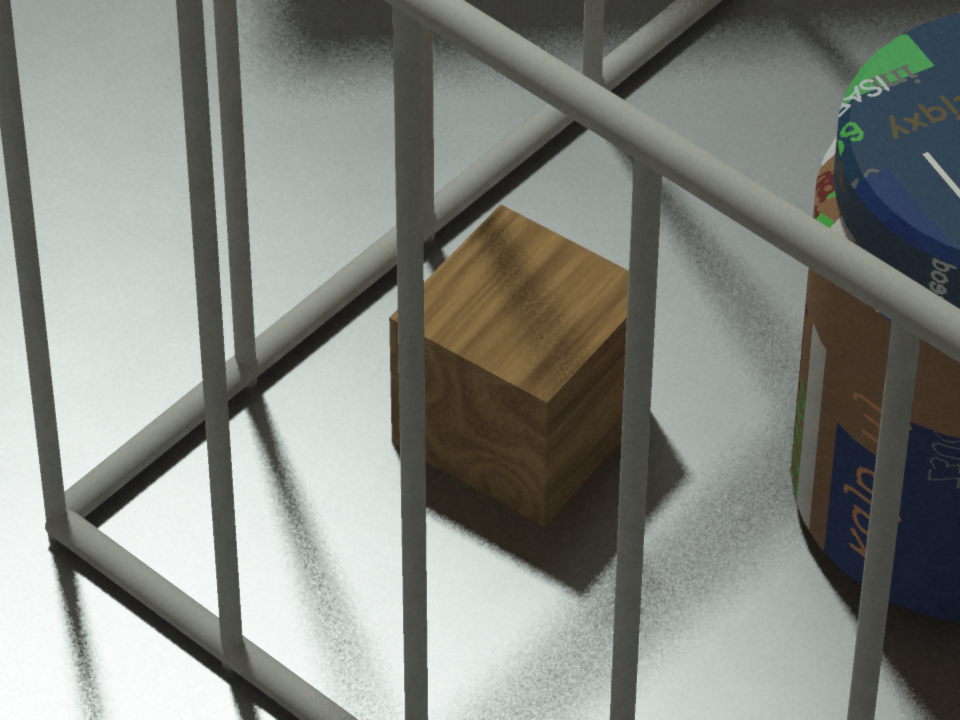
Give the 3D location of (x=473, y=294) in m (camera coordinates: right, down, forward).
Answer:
(-0.001, -0.013, 0.821)

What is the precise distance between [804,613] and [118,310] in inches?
6.16

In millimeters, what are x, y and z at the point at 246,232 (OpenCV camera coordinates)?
(-45, -25, 822)

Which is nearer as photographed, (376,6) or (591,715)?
(591,715)

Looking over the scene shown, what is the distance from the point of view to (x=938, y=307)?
588 millimetres

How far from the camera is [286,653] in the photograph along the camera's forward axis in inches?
31.90

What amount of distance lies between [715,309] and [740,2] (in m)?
0.091

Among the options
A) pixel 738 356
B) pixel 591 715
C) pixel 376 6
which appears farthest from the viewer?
pixel 376 6

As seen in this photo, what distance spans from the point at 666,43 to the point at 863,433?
0.156 metres

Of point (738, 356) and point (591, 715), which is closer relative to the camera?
point (591, 715)

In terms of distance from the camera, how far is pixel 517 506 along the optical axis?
0.832 metres

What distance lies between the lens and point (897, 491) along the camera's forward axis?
62.0 centimetres

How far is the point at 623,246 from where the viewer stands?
880 millimetres

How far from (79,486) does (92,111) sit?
11.0 centimetres

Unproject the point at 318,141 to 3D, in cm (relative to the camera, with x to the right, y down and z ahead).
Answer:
(-3.4, -4.6, 90.0)

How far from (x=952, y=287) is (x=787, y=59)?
0.179 m

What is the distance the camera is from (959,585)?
80.0 centimetres

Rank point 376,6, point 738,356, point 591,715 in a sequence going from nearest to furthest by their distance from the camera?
point 591,715
point 738,356
point 376,6

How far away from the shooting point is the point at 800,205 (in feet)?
2.914

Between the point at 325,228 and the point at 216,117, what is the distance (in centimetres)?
4.0

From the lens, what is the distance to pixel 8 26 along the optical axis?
2.379ft

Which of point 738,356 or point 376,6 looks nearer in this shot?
point 738,356

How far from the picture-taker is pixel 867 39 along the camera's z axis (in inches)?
36.26
